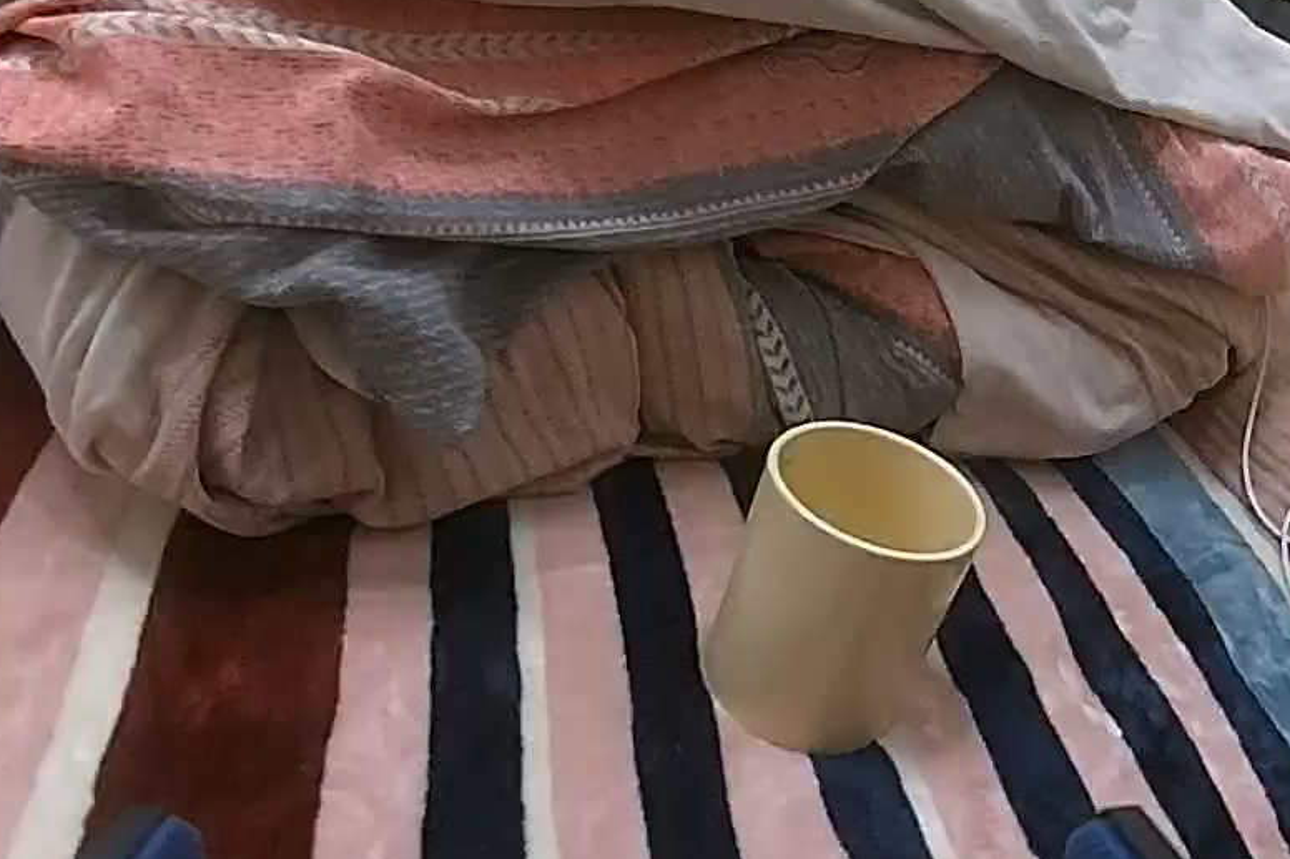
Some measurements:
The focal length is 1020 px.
With an aperture of 0.1 meters, is the gripper too narrow for the cream cup?
no
which way must the cream cup travel sideways to end up centred in the photo?
left
